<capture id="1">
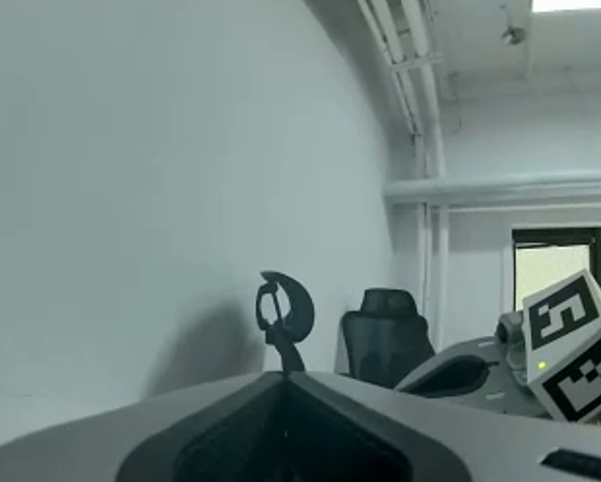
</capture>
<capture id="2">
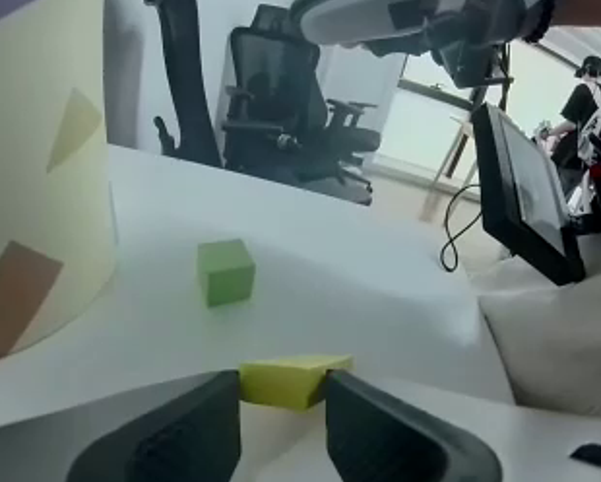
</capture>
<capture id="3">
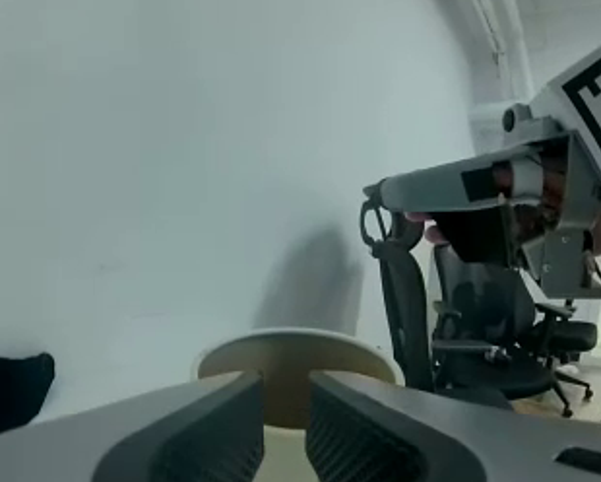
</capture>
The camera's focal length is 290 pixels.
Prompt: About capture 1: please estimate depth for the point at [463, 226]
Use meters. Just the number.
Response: 2.64

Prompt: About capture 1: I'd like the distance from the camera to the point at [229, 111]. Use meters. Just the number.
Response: 0.88

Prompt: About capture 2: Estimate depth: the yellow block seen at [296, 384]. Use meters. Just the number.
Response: 0.10

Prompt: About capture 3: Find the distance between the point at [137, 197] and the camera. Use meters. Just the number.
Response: 0.52

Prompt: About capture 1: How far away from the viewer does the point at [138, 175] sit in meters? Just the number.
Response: 0.62

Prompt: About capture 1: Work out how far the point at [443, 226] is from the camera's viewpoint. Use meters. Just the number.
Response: 2.63

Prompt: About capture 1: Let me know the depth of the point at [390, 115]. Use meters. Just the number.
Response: 2.91

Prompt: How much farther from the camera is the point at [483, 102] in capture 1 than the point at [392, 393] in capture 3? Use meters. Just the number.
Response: 2.52

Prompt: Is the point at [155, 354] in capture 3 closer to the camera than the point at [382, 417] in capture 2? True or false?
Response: False.

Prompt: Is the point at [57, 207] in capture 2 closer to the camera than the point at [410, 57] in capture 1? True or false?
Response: True.

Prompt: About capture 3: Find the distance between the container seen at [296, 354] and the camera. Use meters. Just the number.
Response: 0.32

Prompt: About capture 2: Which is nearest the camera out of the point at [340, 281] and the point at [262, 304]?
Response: point at [262, 304]

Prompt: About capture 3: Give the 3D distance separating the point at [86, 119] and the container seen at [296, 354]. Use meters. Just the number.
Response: 0.53

